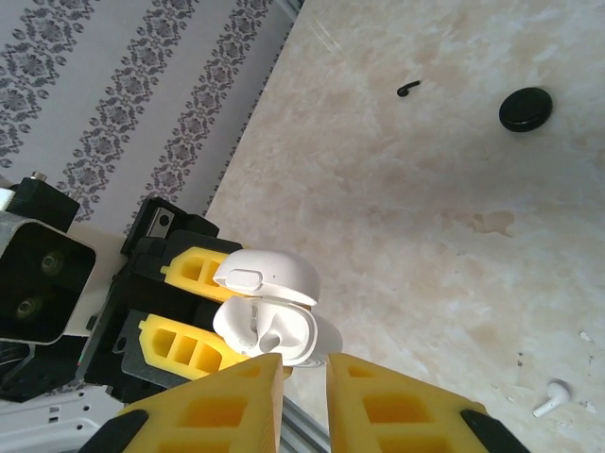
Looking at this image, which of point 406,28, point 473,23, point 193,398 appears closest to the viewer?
point 193,398

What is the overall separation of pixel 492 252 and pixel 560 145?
0.411ft

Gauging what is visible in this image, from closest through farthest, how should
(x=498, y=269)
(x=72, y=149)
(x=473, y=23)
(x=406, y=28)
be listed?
(x=498, y=269) → (x=473, y=23) → (x=406, y=28) → (x=72, y=149)

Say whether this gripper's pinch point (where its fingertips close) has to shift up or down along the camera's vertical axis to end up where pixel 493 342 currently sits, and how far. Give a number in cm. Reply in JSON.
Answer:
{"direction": "down", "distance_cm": 6.9}

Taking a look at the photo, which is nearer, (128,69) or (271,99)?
(128,69)

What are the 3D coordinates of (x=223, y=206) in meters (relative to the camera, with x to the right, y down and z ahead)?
(-0.150, -0.046, 0.708)

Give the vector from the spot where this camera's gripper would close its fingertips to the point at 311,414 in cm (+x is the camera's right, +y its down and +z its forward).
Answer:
(1.0, 18.2, 34.3)

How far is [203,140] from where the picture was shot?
77.2 cm

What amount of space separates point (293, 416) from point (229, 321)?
0.374 meters

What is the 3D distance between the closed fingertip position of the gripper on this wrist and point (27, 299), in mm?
110

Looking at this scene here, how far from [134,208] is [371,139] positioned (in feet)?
1.518

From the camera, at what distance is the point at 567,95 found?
0.380m

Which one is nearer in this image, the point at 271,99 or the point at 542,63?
the point at 542,63

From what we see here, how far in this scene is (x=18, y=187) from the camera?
14.3cm

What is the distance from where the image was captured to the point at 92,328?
17.6 cm

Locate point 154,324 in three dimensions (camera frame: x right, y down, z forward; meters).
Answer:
(-0.063, 0.040, 0.158)

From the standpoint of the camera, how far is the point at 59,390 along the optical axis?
1.292ft

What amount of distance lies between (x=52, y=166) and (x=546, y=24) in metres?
0.723

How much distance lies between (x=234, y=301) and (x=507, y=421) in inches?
11.90

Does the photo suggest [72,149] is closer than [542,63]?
No

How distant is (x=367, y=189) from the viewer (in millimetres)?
502

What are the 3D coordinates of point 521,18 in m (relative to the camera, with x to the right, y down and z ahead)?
(0.264, -0.257, 0.444)

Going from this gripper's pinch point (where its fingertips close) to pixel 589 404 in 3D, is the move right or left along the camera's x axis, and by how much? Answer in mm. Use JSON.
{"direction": "right", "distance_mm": 224}

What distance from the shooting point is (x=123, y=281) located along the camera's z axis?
17.7 centimetres

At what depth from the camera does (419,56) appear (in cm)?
52.7

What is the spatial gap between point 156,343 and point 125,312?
0.030 m

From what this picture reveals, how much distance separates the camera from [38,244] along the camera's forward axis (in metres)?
0.134
